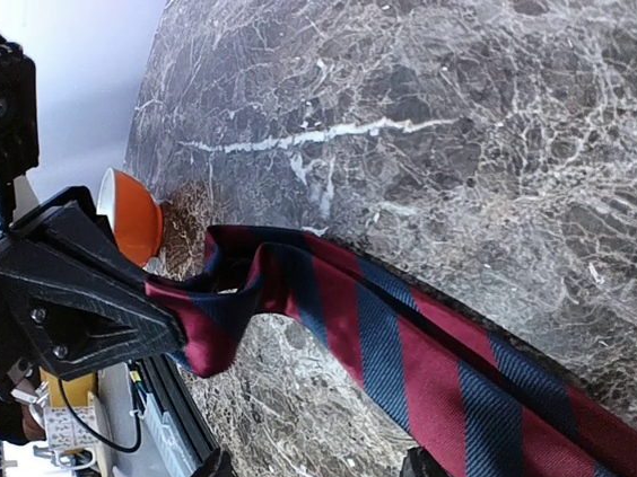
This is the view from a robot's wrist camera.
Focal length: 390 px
To line up with the navy-and-red fabric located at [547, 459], the gripper must shift right.
The depth of the navy-and-red fabric is 8.4 centimeters.
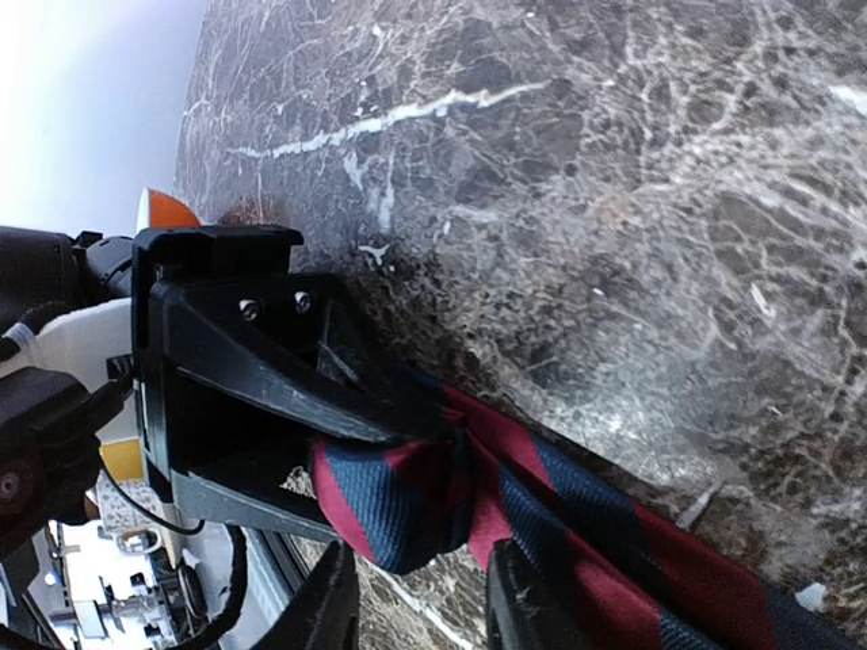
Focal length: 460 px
To line up with the navy-and-red fabric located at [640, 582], the gripper must shift right.
The depth of the navy-and-red fabric is 8.1 centimeters.
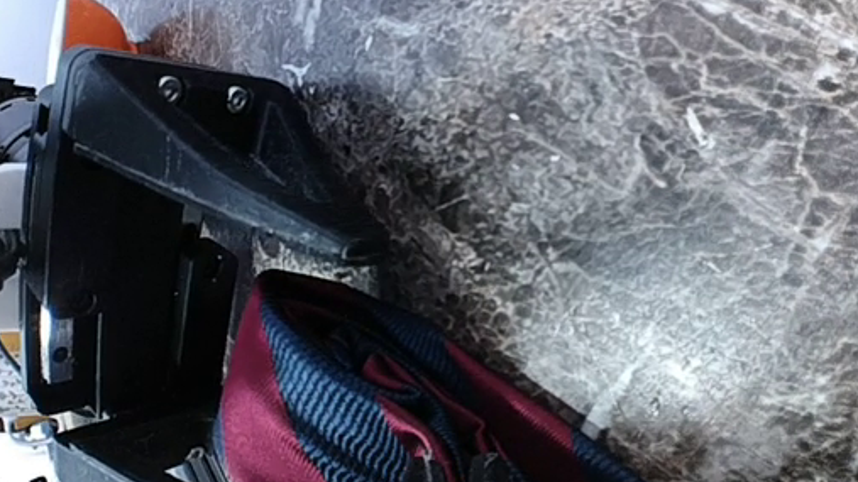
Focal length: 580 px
To line up with the striped fabric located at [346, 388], the gripper must shift left.
The depth of the striped fabric is 9.5 centimeters.
